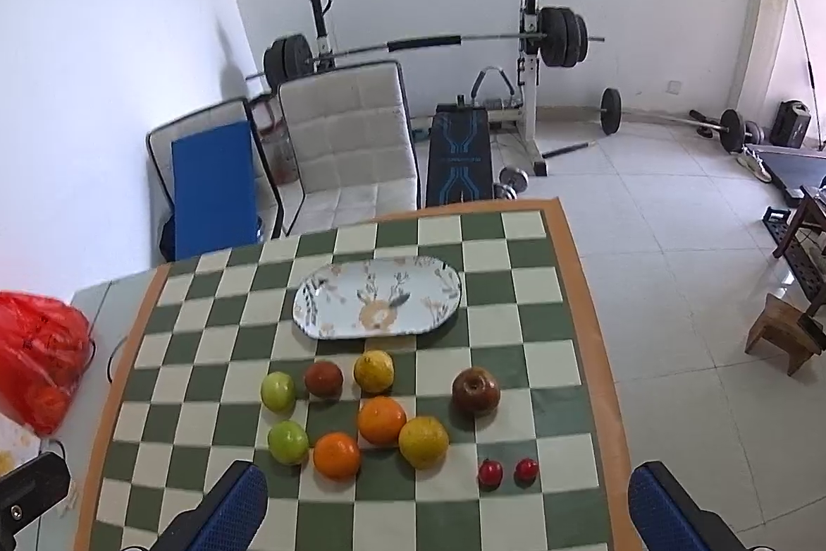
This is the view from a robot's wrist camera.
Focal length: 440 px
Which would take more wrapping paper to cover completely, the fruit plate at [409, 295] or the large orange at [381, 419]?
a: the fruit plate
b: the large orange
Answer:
a: the fruit plate
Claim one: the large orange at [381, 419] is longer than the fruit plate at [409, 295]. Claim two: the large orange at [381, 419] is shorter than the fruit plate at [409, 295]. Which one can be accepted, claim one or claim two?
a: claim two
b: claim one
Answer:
a: claim two
